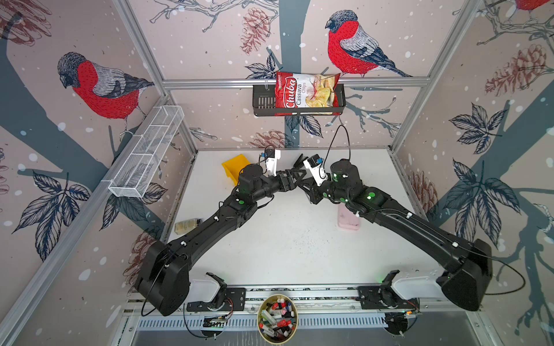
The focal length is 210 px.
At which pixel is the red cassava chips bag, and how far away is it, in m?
(296, 93), 0.897 m
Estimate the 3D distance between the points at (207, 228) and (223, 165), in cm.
59.6
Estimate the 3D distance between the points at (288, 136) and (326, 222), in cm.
53.7
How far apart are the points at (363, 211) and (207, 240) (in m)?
0.38
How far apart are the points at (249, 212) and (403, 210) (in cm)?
39.6
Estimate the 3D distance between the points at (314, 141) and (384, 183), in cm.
44.5
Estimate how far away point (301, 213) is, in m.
0.97
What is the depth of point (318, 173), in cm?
61.6
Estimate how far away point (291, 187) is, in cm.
65.8
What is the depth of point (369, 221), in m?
0.55
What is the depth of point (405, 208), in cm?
50.9
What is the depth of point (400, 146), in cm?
122.7
